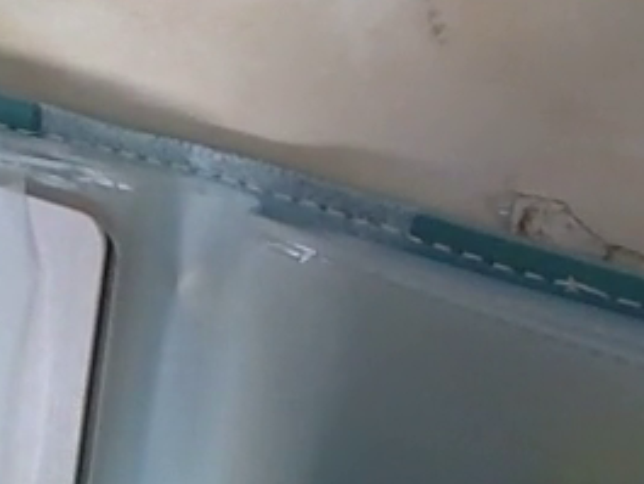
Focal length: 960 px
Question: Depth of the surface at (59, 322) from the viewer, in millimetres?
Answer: 102 millimetres

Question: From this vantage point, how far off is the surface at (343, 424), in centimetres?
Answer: 9.5 centimetres

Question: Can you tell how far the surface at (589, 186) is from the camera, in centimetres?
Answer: 8.9 centimetres

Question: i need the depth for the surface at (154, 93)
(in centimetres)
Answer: 10.4 centimetres

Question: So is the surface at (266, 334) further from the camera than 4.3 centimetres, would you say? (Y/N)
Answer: Y

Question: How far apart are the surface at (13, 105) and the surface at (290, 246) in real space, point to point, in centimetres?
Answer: 3.9 centimetres

